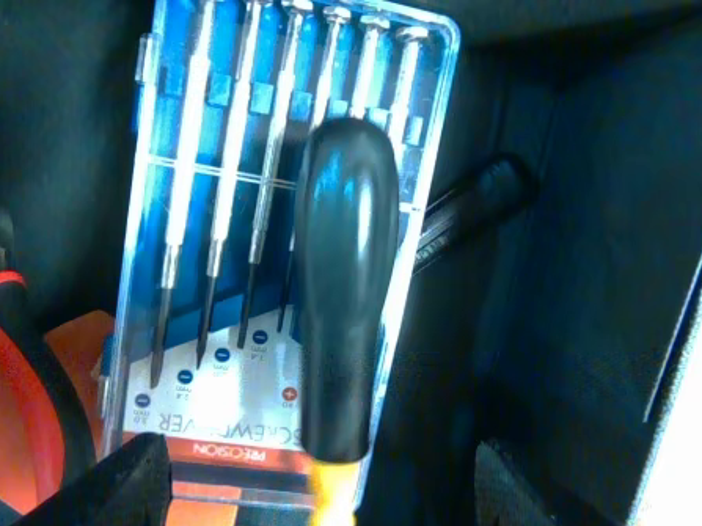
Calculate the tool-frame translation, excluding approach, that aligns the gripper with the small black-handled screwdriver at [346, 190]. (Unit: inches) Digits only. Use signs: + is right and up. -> [0.2, 1.7]
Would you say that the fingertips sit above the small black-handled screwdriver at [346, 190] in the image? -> no
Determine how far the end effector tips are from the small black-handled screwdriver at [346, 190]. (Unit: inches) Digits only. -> 2.1
